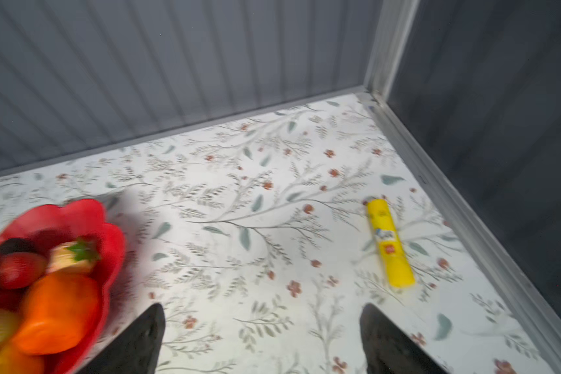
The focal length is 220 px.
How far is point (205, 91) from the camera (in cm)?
44.5
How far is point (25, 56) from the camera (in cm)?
35.4
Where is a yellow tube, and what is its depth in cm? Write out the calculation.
Pixel: (389, 242)
Edge pixels: (377, 247), (399, 240)
Apparent size = sqrt((399 - 377)^2 + (247 - 240)^2) = 23 px
Real size: about 2.5 cm
Distance from the camera = focal length * real size / apparent size = 220 * 2.5 / 23 = 23.9 cm
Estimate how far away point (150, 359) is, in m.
0.083
